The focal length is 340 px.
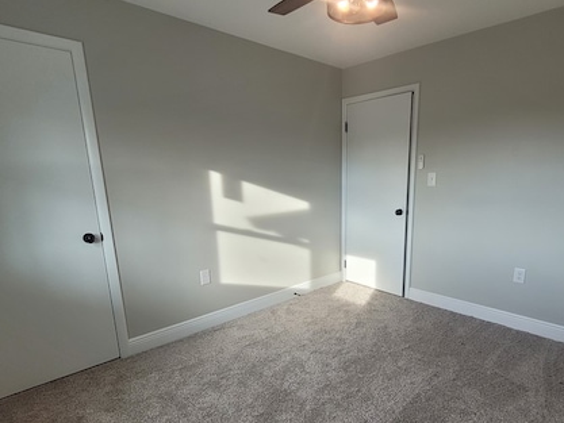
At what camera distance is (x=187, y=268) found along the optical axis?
8.97ft

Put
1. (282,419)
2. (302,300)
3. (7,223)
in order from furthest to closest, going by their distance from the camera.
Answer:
(302,300), (7,223), (282,419)

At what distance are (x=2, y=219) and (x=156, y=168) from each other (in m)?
0.89

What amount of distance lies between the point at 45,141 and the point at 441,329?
9.73 ft

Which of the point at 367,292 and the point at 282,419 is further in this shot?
the point at 367,292

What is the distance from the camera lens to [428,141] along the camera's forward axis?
298cm

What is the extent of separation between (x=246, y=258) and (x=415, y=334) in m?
1.57

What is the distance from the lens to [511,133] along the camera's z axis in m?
2.45

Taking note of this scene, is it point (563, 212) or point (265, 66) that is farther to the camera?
point (265, 66)

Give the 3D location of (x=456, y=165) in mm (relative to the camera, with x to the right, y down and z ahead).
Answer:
(1500, -377, 2789)

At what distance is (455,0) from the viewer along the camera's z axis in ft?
7.15

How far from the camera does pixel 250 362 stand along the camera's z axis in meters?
2.27

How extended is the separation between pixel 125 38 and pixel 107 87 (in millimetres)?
342

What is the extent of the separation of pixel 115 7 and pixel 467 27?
2407 mm

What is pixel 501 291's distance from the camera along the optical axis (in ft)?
8.33

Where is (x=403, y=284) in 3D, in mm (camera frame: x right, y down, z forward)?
(1249, 752, 3242)

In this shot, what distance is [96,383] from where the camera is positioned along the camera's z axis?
85.6 inches

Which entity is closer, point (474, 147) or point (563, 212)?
point (563, 212)

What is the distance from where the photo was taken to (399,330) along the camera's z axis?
257cm

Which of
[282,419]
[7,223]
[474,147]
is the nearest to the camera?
[282,419]

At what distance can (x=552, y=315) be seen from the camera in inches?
88.2

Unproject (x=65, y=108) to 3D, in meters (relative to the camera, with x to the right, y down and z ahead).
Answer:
(-1.22, -0.56, 2.24)

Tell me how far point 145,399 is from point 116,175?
1416 millimetres
